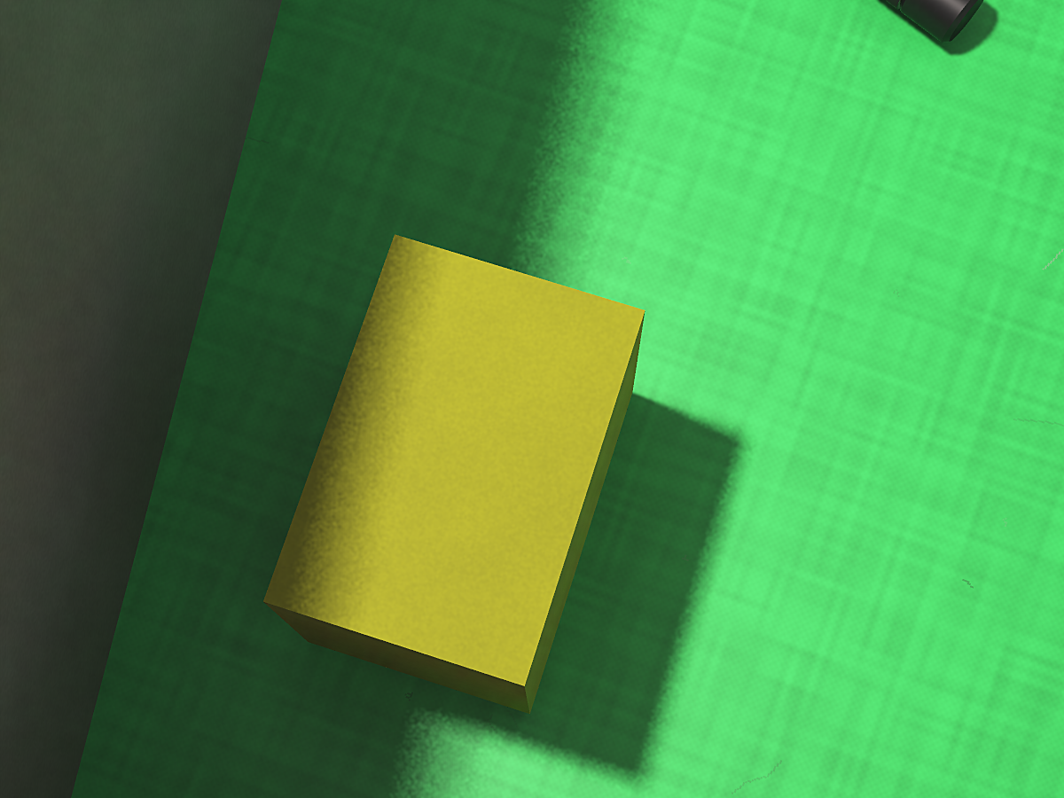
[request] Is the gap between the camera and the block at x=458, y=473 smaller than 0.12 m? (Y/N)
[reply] N
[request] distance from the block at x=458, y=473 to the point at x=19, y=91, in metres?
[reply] 0.091
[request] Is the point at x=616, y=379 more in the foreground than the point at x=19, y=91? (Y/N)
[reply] N
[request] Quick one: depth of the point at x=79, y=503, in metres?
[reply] 0.301
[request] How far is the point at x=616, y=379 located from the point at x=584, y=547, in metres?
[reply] 0.056
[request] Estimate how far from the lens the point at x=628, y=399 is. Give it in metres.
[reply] 0.338
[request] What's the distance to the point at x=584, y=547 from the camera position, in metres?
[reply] 0.341
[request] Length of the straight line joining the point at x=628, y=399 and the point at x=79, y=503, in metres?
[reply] 0.099
